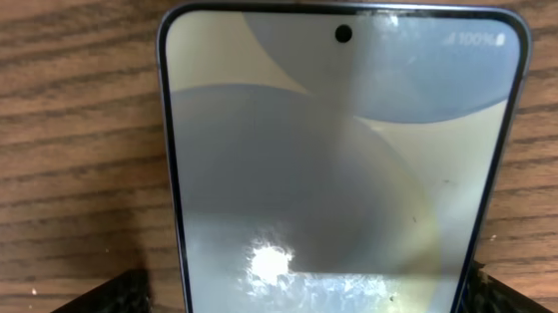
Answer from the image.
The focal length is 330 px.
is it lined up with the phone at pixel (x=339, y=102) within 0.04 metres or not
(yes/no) no
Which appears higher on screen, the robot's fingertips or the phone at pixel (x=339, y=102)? the phone at pixel (x=339, y=102)
